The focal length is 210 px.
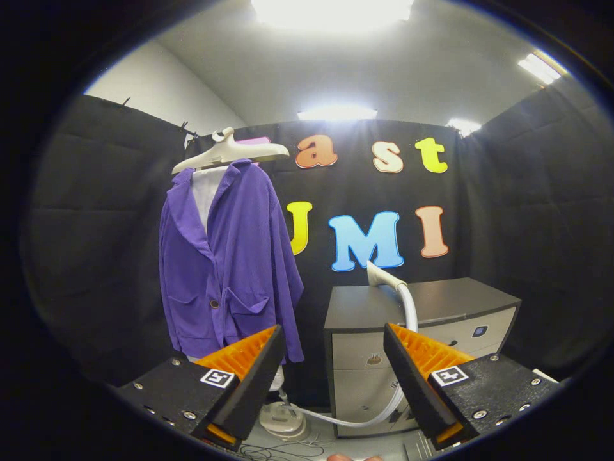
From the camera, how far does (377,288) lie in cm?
62.6

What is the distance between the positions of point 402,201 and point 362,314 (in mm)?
765

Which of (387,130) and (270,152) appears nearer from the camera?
(270,152)

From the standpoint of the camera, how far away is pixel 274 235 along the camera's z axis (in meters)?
0.474

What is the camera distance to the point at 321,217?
3.425ft

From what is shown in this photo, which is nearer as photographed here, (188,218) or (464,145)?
(188,218)

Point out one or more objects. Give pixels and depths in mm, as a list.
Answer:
- cabinet (429,301): 452 mm

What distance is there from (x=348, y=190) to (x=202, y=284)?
0.844 meters

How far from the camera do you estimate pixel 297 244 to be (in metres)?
1.035

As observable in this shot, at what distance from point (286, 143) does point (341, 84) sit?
1.875 meters

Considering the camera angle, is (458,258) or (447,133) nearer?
(458,258)

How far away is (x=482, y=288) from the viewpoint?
459mm

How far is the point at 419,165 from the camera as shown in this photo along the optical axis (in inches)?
39.37

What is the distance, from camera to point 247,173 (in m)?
0.479

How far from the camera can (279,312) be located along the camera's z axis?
44.4 cm

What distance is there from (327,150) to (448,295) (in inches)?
39.17

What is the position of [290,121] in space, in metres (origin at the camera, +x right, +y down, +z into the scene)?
(-0.126, -0.770, 1.130)

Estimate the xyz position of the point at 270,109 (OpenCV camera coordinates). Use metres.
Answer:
(-0.628, -2.116, 2.668)
